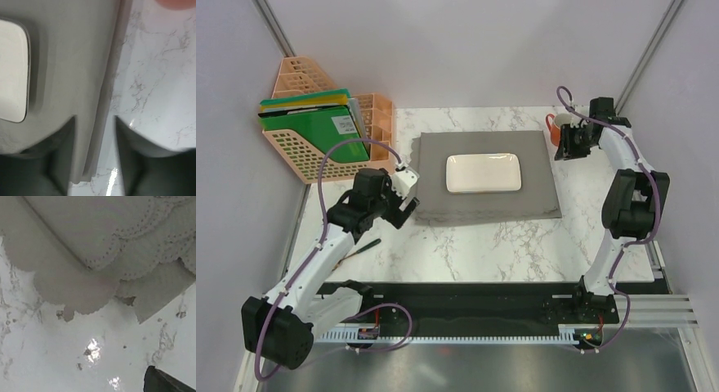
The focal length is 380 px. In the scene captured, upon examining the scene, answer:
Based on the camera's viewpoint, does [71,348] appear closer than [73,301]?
No

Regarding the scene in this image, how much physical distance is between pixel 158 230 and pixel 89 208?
4.9cm

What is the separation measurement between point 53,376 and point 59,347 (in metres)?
0.022

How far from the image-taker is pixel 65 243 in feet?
0.874

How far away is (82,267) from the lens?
0.881ft

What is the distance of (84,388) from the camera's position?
279 millimetres

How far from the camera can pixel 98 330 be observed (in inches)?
10.94

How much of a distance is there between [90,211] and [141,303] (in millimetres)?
71

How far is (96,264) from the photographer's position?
0.258m

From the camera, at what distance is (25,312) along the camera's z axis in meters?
0.284

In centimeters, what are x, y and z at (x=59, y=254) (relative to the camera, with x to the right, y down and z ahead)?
(-2.8, -2.8, 27.3)

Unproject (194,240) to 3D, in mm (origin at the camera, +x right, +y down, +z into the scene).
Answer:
(60, -33, 257)

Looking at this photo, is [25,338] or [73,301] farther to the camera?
[25,338]

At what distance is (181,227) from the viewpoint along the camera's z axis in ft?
0.850

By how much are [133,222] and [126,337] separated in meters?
0.079

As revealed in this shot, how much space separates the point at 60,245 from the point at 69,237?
0.039ft

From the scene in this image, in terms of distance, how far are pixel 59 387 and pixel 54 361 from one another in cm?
2.0

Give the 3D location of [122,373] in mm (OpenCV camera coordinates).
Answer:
(18, 57, 276)

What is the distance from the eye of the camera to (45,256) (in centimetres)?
27.5

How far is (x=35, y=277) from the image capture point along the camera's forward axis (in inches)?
10.84
